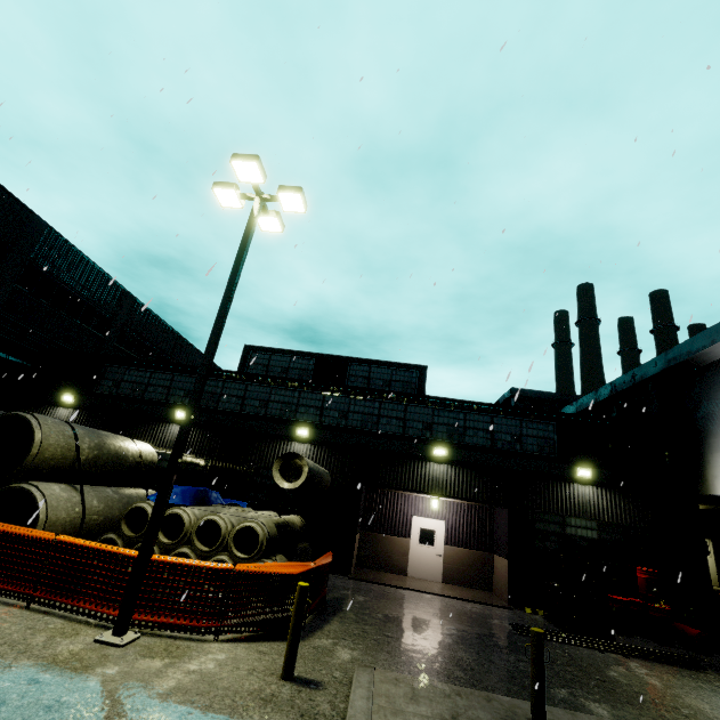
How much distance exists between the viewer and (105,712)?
443cm

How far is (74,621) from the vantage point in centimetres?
666

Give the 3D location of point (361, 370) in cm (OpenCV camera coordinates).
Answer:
(6, 63, 2102)

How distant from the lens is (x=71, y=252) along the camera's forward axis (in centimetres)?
2339

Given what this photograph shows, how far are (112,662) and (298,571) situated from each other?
343cm

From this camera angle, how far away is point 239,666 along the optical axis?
19.7ft

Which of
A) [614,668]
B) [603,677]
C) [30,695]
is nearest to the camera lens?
[30,695]

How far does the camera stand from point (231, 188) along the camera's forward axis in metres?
9.48

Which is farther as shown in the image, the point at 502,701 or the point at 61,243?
the point at 61,243

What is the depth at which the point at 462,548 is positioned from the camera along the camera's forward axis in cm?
1633

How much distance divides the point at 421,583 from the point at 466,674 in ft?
27.7

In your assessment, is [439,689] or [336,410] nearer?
[439,689]

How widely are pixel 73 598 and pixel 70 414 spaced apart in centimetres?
1413

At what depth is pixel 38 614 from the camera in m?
6.69

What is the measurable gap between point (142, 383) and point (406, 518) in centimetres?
1455

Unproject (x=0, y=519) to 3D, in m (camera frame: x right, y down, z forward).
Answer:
(-9.72, 4.34, 9.82)

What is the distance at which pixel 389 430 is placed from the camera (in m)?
16.6

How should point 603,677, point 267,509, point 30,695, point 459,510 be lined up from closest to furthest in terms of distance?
point 30,695 < point 603,677 < point 267,509 < point 459,510

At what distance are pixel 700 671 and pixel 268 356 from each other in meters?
20.6

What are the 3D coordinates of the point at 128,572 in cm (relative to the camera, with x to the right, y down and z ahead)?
(-441, 405, 693)

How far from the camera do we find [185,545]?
32.9ft

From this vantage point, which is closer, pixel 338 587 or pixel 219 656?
pixel 219 656

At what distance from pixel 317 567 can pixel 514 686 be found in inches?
180
